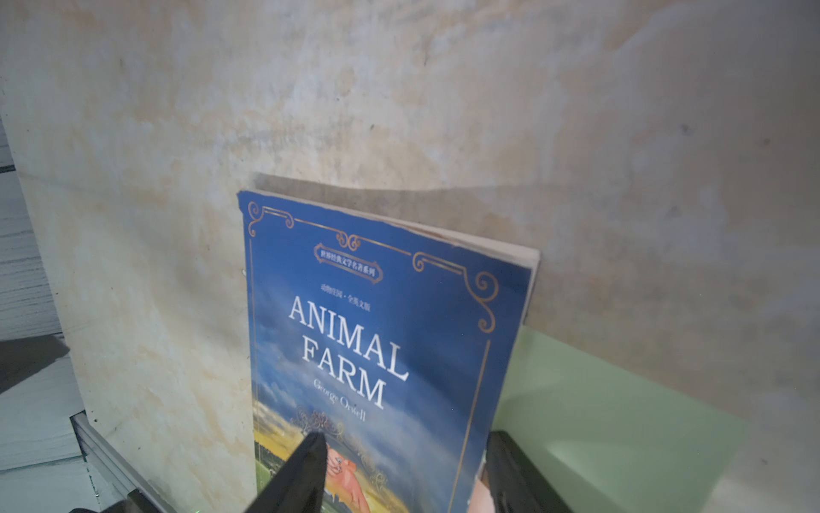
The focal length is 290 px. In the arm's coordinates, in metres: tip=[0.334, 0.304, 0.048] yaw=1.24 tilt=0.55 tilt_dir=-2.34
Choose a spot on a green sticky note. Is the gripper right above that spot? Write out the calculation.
Green sticky note: pixel (599, 422)
Where the gripper would land: (435, 394)
Gap right in the picture ≈ 0.055 m
Gap up in the picture ≈ 0.002 m
Picture right, in the arm's axes = (cos(yaw), sin(yaw)) = (cos(1.24), sin(1.24)) = (0.325, 0.946)
Picture up, in the arm's axes = (-sin(yaw), cos(yaw)) = (-0.946, 0.325)
Move = gap right · picture right + gap up · picture up = 0.055 · (0.325, 0.946) + 0.002 · (-0.946, 0.325) = (0.016, 0.053) m
New position = tip + move = (0.334, 0.304) + (0.016, 0.053) = (0.350, 0.357) m
Distance to move = √(0.016² + 0.053²) = 0.055 m
Lined up (within 0.02 m)? 0.055 ≥ 0.02, so no
